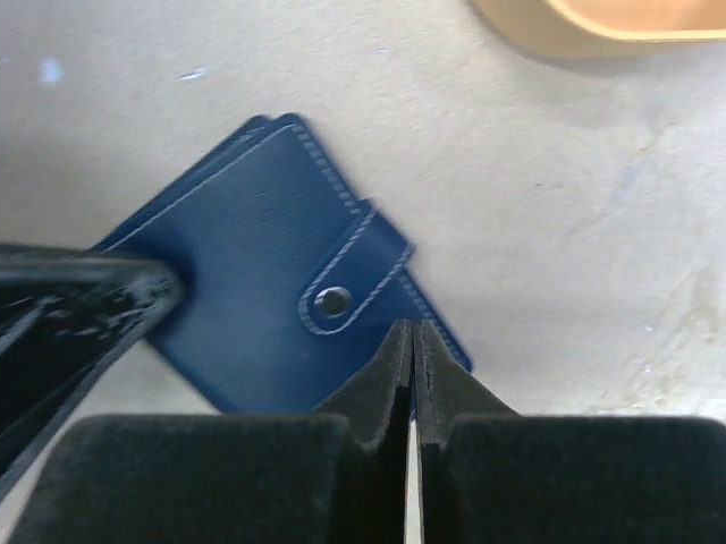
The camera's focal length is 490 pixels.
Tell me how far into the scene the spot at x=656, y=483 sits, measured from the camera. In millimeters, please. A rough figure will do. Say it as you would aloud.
Thirty millimetres

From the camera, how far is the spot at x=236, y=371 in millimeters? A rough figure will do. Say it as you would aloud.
One hundred sixty-seven millimetres

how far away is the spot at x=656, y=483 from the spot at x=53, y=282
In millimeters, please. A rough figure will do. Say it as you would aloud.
One hundred twenty-four millimetres

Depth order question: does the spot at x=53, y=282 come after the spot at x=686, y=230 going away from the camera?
Nope

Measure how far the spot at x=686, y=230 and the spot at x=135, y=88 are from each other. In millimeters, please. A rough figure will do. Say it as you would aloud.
Two hundred millimetres

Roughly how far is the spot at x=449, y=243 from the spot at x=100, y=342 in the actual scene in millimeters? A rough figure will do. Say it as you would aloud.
One hundred nine millimetres

